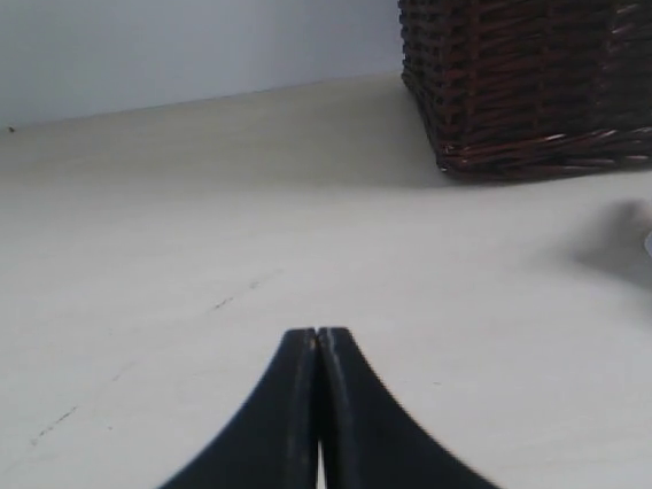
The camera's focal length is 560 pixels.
Need depth of point (651, 439) from the camera.
a) 49.8 centimetres
b) 8.3 centimetres
c) 15.1 centimetres
d) 27.4 centimetres
d)
Which is further off, point (340, 137) or point (534, 433)?
a) point (534, 433)
b) point (340, 137)
b)
Let me know the depth of point (243, 201).
a) 79.2 centimetres
b) 135.3 centimetres
c) 27.1 centimetres
d) 46.3 centimetres
d)
Is point (584, 434) or is point (471, 308) the farther one from the camera?
a) point (471, 308)
b) point (584, 434)
a)
What distance separates point (141, 248) from the camera?
a) 121.3 centimetres
b) 85.5 centimetres
c) 60.3 centimetres
d) 42.5 centimetres
d)
Estimate the distance that separates point (651, 439) and point (584, 434).
a) 1.5 centimetres
b) 2.9 centimetres
b)
Not the pixel distance, the real one: how far is point (340, 137) from point (141, 248)?
a) 21.5 centimetres
b) 44.0 centimetres
c) 184.2 centimetres
d) 90.1 centimetres
a)
